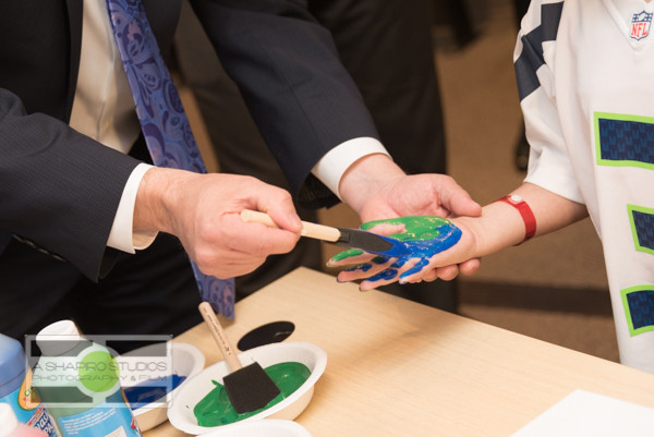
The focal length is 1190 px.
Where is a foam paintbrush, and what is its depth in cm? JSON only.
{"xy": [337, 235], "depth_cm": 105.9}
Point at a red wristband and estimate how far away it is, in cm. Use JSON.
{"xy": [523, 214], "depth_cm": 124.1}
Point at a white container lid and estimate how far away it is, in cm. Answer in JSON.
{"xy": [58, 338], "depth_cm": 94.5}
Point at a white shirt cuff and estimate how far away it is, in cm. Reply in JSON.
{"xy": [126, 217], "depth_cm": 116.4}
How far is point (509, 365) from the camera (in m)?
1.079
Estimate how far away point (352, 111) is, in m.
1.339
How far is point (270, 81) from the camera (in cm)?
138.6
